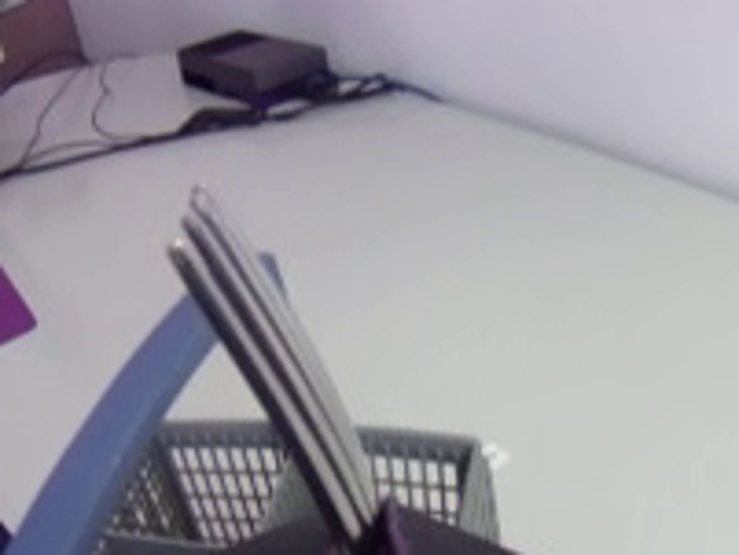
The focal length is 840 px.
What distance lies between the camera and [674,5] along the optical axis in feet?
2.249

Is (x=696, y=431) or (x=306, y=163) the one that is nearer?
(x=696, y=431)

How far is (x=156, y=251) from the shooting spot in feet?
2.498

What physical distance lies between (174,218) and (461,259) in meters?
0.310

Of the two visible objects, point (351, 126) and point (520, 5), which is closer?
point (520, 5)

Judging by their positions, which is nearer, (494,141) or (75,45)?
(494,141)

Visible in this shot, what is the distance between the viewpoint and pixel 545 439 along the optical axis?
0.480m

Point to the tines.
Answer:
(266, 365)

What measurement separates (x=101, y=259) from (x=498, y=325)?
1.282 feet

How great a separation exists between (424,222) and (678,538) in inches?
15.76

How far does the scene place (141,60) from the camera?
4.696ft

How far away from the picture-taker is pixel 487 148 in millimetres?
865

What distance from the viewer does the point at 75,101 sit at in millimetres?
1265

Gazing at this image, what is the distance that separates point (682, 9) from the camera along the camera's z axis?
682 mm

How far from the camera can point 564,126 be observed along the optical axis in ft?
2.828

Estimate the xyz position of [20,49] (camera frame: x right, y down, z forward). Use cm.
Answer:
(-96.4, -63.5, 211.5)

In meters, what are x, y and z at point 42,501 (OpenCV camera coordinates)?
(-0.076, 0.051, 0.178)

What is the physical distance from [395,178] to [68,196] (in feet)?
1.255
